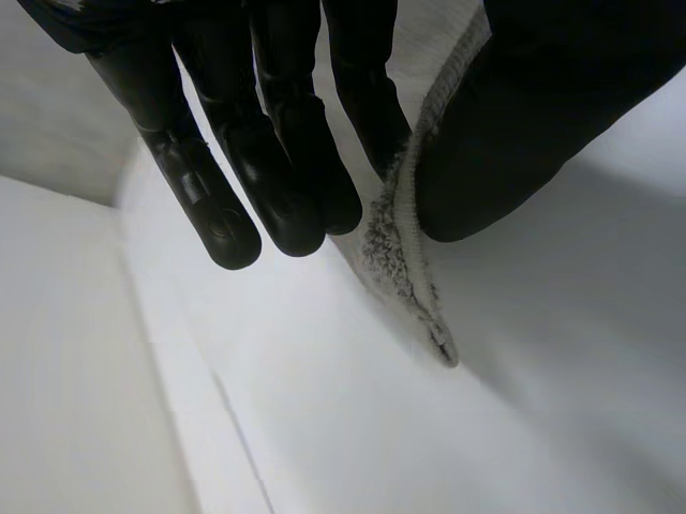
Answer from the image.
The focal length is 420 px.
Quick one: the surface at (63, 176) or the surface at (551, 375), which is farther out from the camera?
Options: the surface at (551, 375) | the surface at (63, 176)
Answer: the surface at (63, 176)
Compute the depth of the surface at (500, 391) in camera coordinates.
Options: 26 mm | 49 mm | 174 mm | 93 mm
Answer: 174 mm
Could you estimate how far the surface at (278, 398) is from the camera?
Options: 480 mm | 276 mm
Answer: 276 mm
